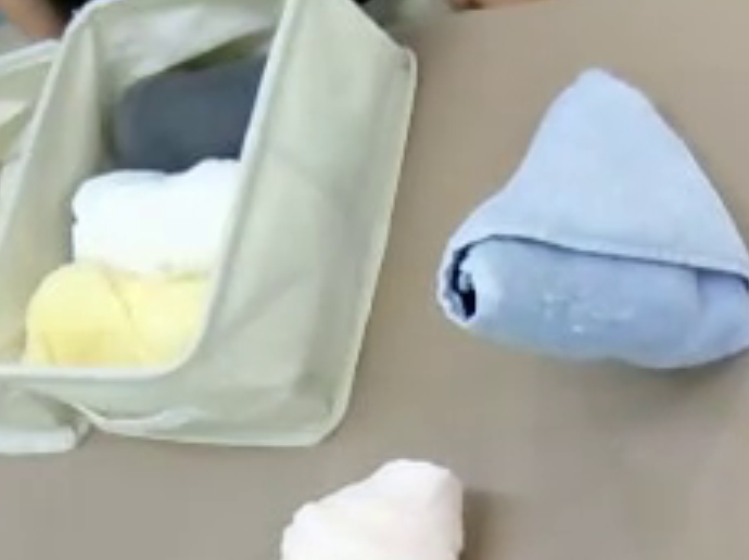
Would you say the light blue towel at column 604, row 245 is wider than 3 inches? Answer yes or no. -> yes
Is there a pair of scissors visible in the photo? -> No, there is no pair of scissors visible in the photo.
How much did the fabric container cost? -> The price of the container cannot be determined from the photo.
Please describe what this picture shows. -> The picture shows a pale green fabric container holding rolled dark grey, white and yellow cloths, with a partly rolled light blue cloth and a pale, whitish cloth lying outside it on a brownish-grey surface.
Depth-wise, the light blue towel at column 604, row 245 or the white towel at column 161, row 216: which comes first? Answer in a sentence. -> Of the light blue towel at column 604, row 245 and the white towel at column 161, row 216, nearest the camera position is the light blue towel.
